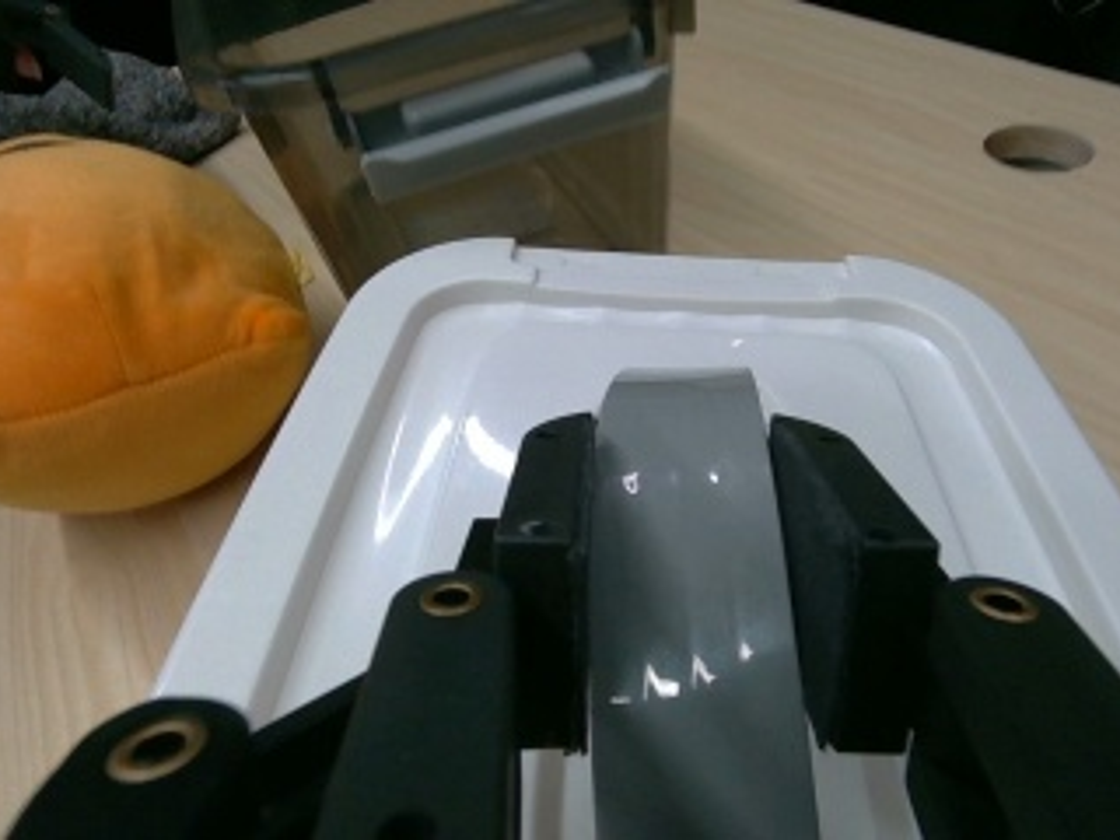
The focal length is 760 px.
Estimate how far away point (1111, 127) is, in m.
0.379
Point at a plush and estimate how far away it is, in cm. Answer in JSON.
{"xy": [89, 334], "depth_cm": 20.8}
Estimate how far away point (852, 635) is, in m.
0.070
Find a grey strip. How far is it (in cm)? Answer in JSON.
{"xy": [701, 757], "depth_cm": 7.3}
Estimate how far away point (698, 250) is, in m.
0.344
